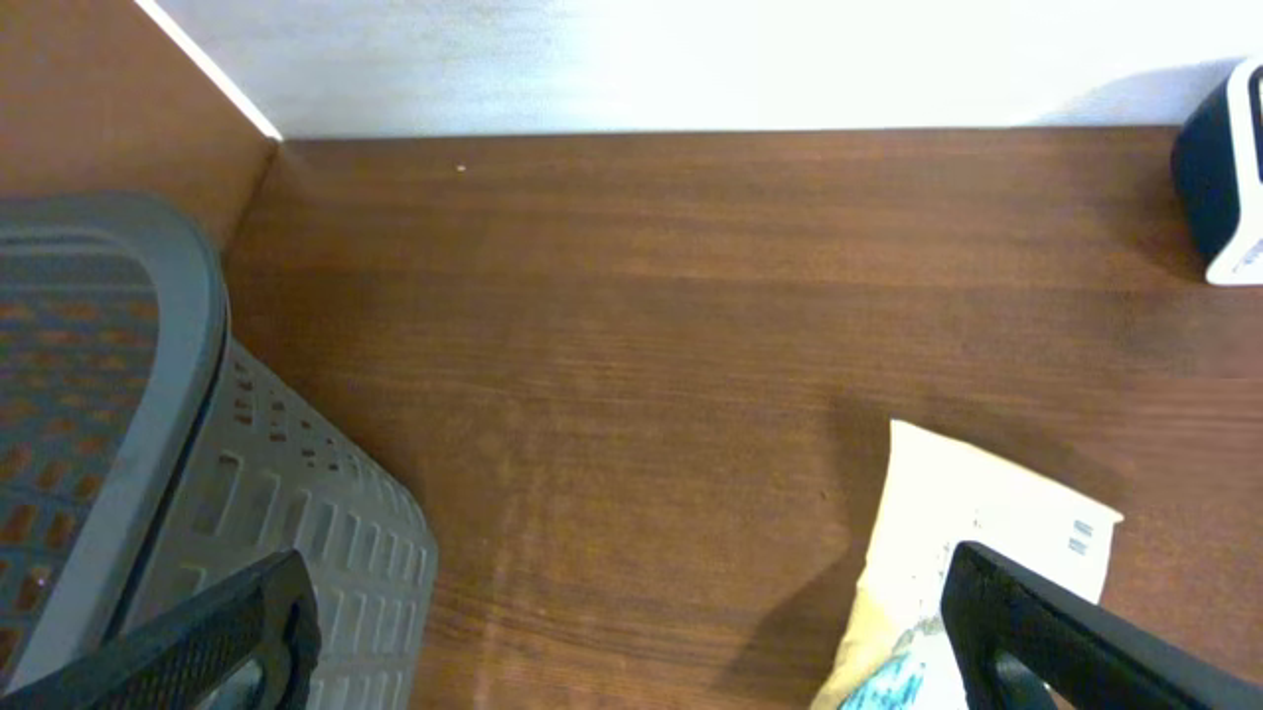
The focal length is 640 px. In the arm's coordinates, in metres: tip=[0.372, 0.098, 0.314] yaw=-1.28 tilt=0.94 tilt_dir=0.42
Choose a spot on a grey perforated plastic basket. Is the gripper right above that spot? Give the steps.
Grey perforated plastic basket: pixel (168, 450)
Going straight down, the gripper lands at: (723, 658)
Error right in the image ≈ -0.135 m
Error up in the image ≈ 0.040 m
Image right, in the arm's axes = (cos(yaw), sin(yaw)) = (cos(-1.28), sin(-1.28)) = (0.287, -0.958)
Image up, in the arm's axes = (-sin(yaw), cos(yaw)) = (0.958, 0.287)
Move = error right × image right + error up × image up = -0.135 × (0.287, -0.958) + 0.040 × (0.958, 0.287) = (0.000, 0.141) m
Target = tip + move = (0.372, 0.098) + (0.000, 0.141) = (0.372, 0.239) m
Length of the move = √(0.000² + 0.141²) = 0.141 m
Lined up (within 0.02 m)? 0.141 ≥ 0.02, so no
